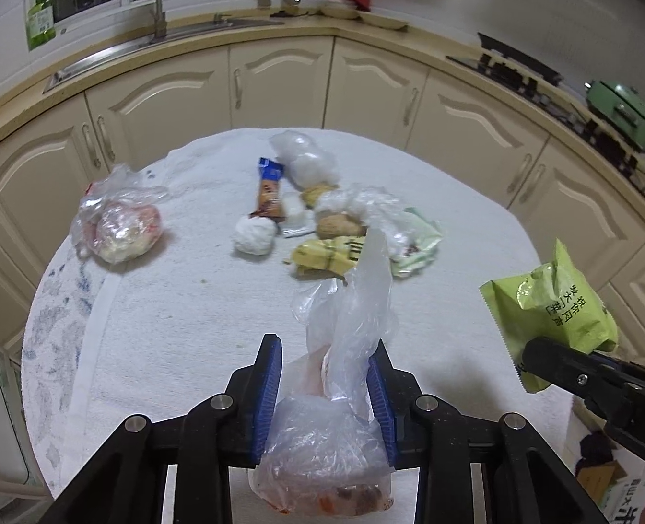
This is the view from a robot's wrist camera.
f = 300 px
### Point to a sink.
x=157, y=36

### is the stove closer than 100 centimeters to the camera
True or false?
True

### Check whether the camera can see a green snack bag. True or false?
True

